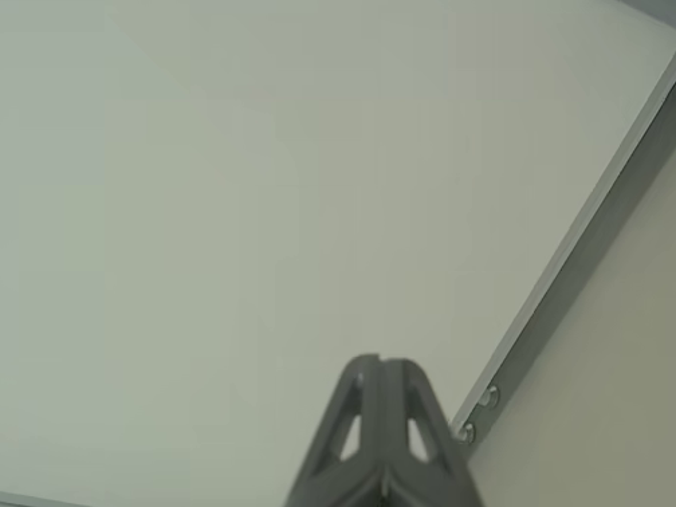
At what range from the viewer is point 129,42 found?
27.75 inches

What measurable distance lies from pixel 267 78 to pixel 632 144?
16.88 inches

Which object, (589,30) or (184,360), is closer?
(589,30)

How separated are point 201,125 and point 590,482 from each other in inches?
24.13

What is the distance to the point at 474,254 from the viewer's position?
33.21 inches

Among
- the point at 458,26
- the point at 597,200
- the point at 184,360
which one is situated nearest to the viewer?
the point at 458,26

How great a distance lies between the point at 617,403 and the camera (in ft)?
2.481

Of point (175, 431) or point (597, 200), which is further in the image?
point (175, 431)

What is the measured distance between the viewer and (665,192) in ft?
2.577

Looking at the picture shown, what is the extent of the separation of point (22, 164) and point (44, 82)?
0.099 metres

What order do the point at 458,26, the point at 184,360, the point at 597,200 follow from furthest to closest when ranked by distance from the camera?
the point at 184,360
the point at 597,200
the point at 458,26

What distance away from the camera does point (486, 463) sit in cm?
99.4

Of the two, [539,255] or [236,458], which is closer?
[539,255]

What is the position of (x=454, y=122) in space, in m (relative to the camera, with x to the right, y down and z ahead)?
(0.132, -0.146, 0.760)

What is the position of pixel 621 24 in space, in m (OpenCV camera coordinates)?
(0.303, -0.242, 0.716)

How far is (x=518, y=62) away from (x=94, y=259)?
1.789 feet

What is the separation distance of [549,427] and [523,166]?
0.352 metres

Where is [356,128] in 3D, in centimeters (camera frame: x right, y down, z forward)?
(2.1, -13.9, 75.8)

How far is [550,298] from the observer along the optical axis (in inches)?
37.62

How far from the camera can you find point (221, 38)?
70.6 cm

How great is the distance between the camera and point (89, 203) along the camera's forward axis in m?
0.785

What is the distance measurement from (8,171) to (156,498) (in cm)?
55.8

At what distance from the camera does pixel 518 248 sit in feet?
2.765
